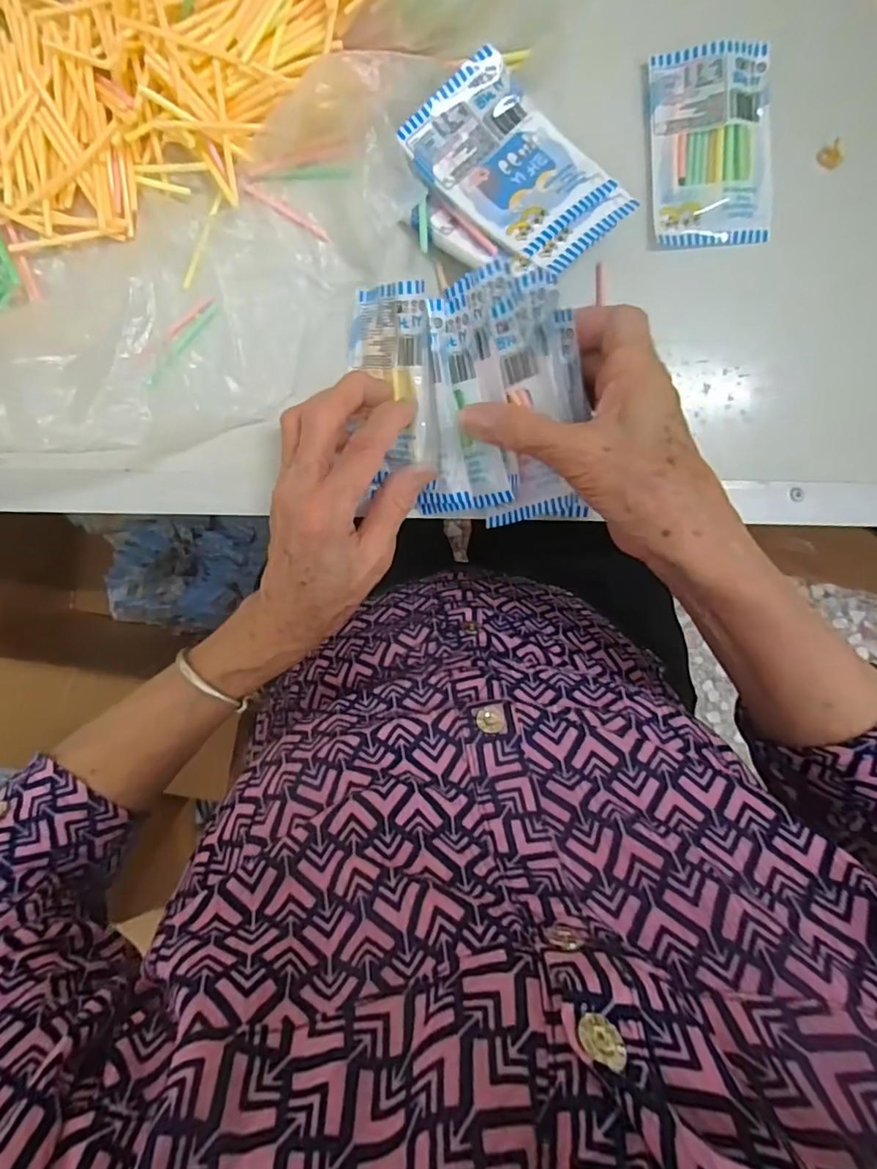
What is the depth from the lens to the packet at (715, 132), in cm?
31.8
